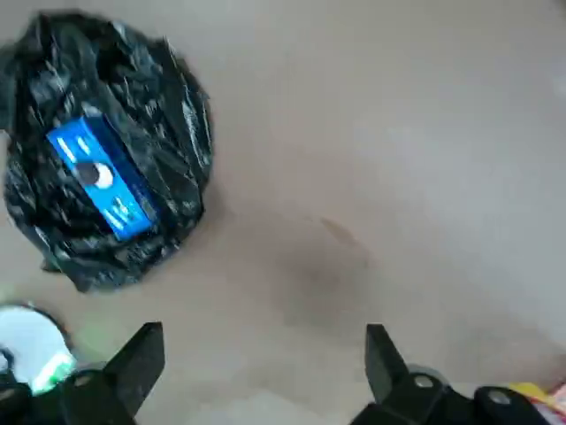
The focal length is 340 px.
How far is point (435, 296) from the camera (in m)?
0.656
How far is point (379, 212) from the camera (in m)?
0.585
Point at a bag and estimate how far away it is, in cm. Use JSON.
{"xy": [172, 114], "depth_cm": 44.1}
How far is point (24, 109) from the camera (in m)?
0.491
